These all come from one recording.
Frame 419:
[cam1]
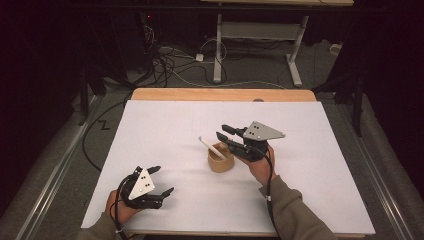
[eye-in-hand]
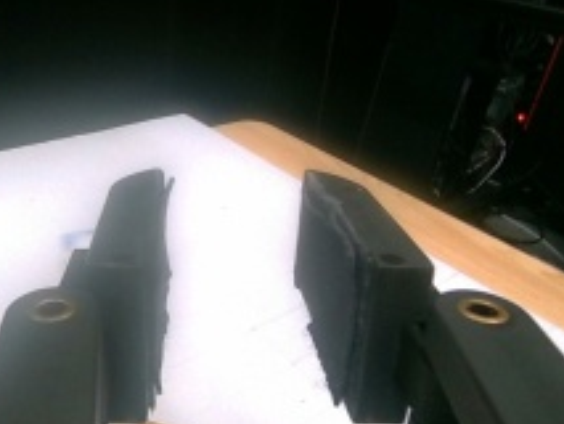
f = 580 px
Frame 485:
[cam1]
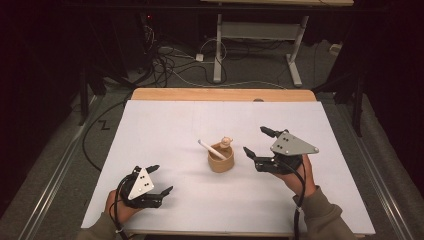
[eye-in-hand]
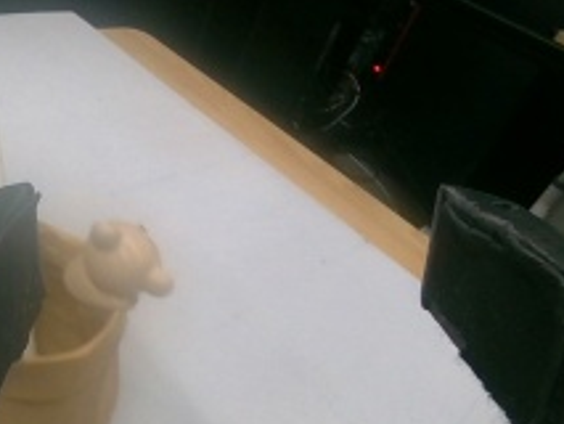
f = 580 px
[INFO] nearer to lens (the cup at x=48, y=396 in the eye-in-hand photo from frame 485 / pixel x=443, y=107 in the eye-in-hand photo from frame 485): cup at x=48, y=396 in the eye-in-hand photo from frame 485
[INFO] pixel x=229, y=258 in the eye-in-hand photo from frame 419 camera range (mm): 365
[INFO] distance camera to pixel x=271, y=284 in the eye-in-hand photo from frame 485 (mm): 366
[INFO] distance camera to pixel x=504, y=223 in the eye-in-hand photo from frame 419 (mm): 1983
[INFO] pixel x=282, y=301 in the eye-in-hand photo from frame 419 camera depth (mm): 337
